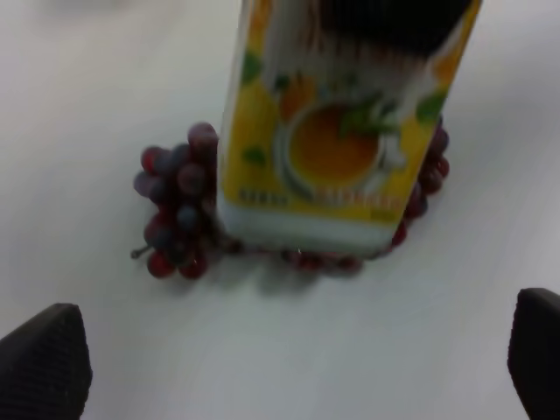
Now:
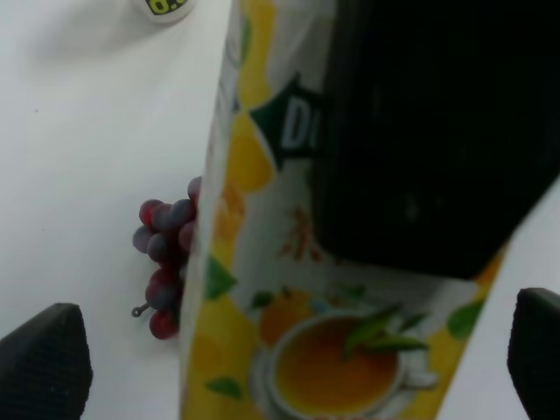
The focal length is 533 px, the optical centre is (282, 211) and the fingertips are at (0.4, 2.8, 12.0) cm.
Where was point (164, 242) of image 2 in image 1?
[164, 185]
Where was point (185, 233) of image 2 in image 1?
[184, 175]
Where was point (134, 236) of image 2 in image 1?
[135, 180]
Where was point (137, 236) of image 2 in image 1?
[138, 180]
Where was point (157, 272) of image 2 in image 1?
[155, 214]
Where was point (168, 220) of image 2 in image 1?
[168, 164]
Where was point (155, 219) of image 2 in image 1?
[155, 163]
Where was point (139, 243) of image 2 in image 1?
[140, 186]
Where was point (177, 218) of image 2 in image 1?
[176, 161]
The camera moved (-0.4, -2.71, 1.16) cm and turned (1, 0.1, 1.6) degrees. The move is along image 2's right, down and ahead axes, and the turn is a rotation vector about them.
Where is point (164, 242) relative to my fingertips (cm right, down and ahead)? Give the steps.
Match in image 1: (164, 185)
Lens distortion: small
Corrected for the turn = (164, 185) rotated by (-1, -0.1, -1.6) degrees = (163, 198)
Shift in y = 198 - 242 = -44 px
Pixels from centre = 198 - 211 = -13 px
Depth = (focal length * move down - pixels from centre * move ahead) / shift = (533 * (-2.71) - (-13) * 1.16) / (-44) = (-1444.43 - (-15.08)) / (-44) = -1429.35 / (-44) = 32.5 cm
Right of the camera = (x - centre x) * depth / focal length = (164 - 282) * 32.5 / 533 = -7.2 cm
Down from the camera = (y - centre y) * depth / focal length = (242 - 211) * 32.5 / 533 = 1.9 cm
Offset = (right, down, depth) - fingertips = (-7.2, 1.9, 32.5) - (0.4, 2.8, 12.0) = (-7.6, -0.9, 20.5) cm
Between the fingers? no
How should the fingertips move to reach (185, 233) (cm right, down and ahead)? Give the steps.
Match in image 1: (184, 175)
Lens distortion: small
Corrected for the turn = (184, 175) rotated by (-1, -0.1, -1.6) degrees = (182, 187)
Shift in y = 187 - 233 = -46 px
Pixels from centre = 187 - 211 = -24 px
Depth = (focal length * move down - pixels from centre * move ahead) / shift = (533 * (-2.71) - (-24) * 1.16) / (-46) = (-1444.43 - (-27.84)) / (-46) = -1416.59 / (-46) = 30.8 cm
Right of the camera = (x - centre x) * depth / focal length = (185 - 282) * 30.8 / 533 = -5.6 cm
Down from the camera = (y - centre y) * depth / focal length = (233 - 211) * 30.8 / 533 = 1.3 cm
Offset = (right, down, depth) - fingertips = (-5.6, 1.3, 30.8) - (0.4, 2.8, 12.0) = (-6.0, -1.5, 18.8) cm
Between the fingers? no
